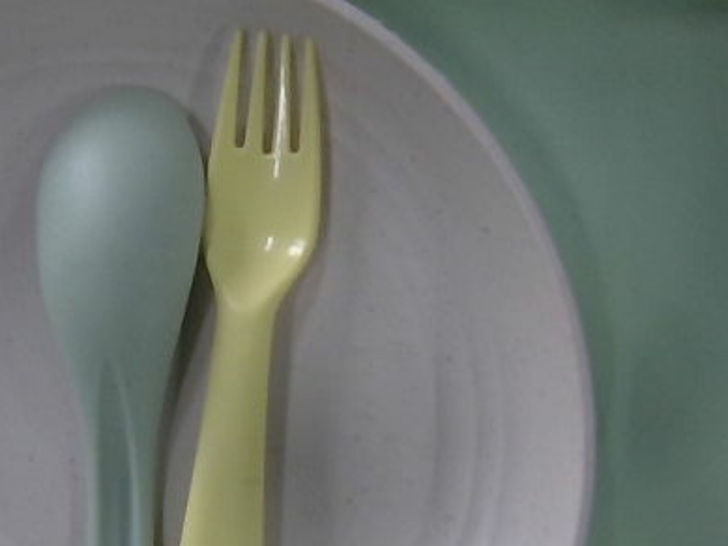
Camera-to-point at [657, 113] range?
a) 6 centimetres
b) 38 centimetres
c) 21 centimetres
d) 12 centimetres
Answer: c
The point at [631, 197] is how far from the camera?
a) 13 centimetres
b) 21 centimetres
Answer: b
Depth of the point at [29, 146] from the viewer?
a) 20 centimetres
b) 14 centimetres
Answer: a
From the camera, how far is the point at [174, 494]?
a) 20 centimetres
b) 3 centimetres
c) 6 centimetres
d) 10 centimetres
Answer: a
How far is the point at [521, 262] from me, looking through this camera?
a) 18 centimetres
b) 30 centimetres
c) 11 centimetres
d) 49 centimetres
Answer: a
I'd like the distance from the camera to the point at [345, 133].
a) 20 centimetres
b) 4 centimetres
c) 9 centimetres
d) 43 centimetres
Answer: a
